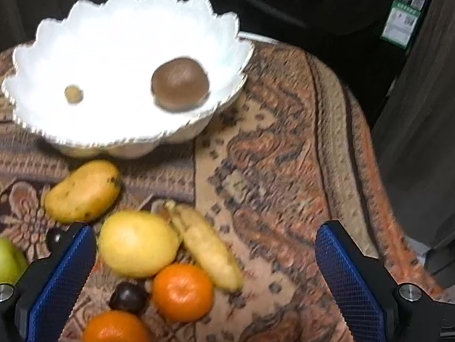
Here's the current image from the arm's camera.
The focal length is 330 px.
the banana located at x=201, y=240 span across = 2.6 centimetres.
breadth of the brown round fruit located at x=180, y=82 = 6.1 centimetres.
